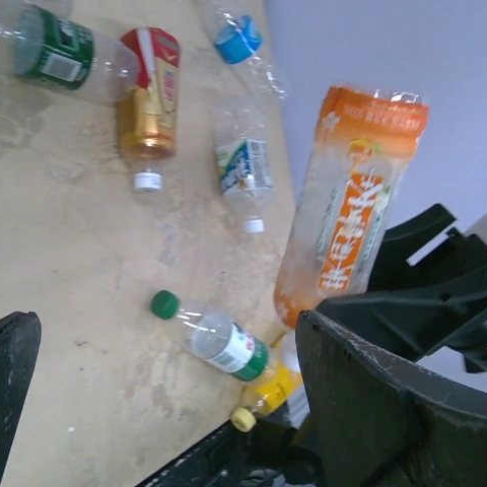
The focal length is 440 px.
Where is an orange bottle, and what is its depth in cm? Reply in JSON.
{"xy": [370, 126], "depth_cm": 25.8}
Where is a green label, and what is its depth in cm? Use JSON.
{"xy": [54, 45], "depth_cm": 39.5}
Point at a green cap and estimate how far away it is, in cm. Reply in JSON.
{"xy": [164, 301], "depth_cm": 49.5}
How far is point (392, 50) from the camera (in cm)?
70.6
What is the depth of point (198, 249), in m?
0.61
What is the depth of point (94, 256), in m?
0.48
